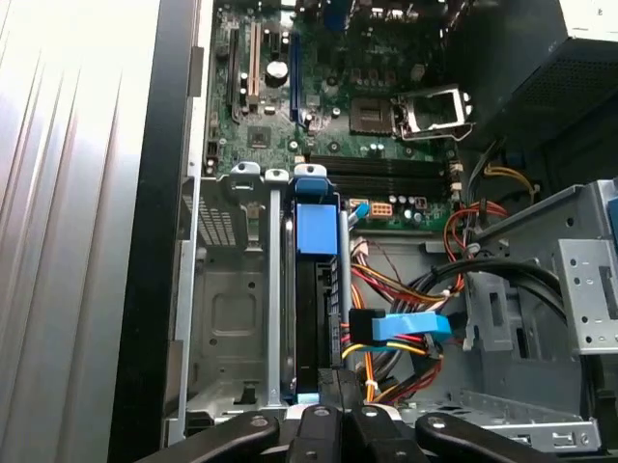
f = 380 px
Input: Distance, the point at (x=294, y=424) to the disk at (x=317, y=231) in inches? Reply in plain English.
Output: The distance of the point at (x=294, y=424) from the disk at (x=317, y=231) is about 4 in.
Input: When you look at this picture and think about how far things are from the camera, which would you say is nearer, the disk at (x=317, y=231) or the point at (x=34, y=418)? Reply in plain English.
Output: Between the point at (x=34, y=418) and the disk at (x=317, y=231), the nearer to the camera turns out to be the disk at (x=317, y=231).
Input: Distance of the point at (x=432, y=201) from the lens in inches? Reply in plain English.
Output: Measured from the camera, the point at (x=432, y=201) is 14 in away.
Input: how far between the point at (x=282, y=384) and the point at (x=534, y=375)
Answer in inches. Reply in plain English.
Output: The direct distance between the point at (x=282, y=384) and the point at (x=534, y=375) works out to 8 in.
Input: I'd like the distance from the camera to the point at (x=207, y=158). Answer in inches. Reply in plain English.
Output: Relative to the camera, the point at (x=207, y=158) sits at a depth of 13 in.
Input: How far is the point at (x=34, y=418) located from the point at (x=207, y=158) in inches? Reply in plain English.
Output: The distance of the point at (x=34, y=418) from the point at (x=207, y=158) is about 10 in.
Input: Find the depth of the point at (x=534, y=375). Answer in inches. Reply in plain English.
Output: From the lens, the point at (x=534, y=375) is about 11 in away.
